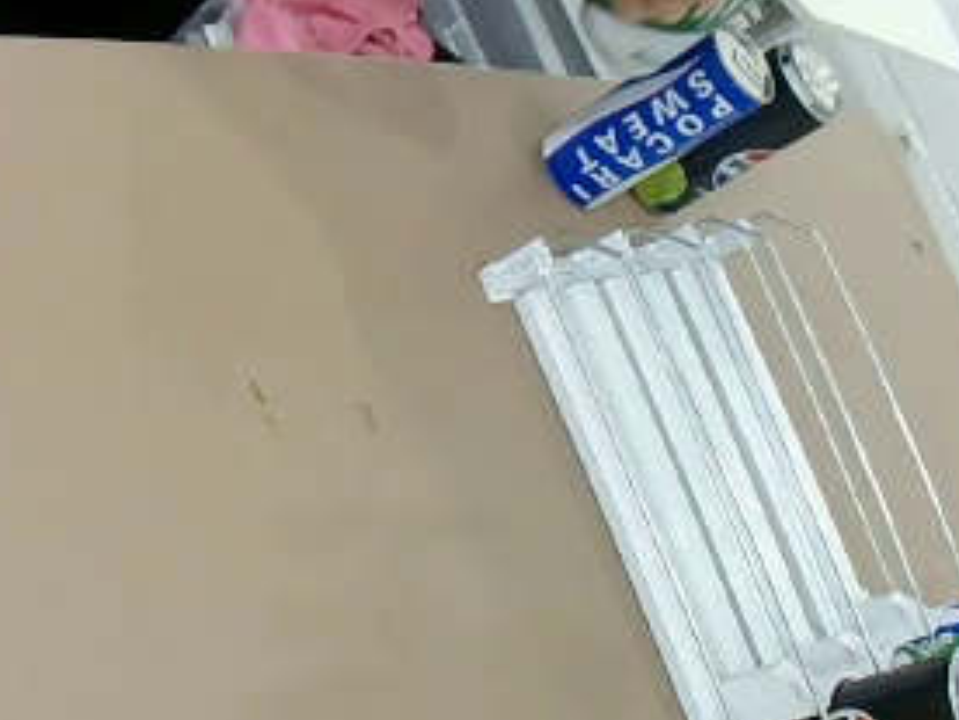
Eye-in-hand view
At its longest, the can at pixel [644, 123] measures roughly 5 in.
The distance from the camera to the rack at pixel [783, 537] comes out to 29 in.
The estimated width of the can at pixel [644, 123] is 2 in.
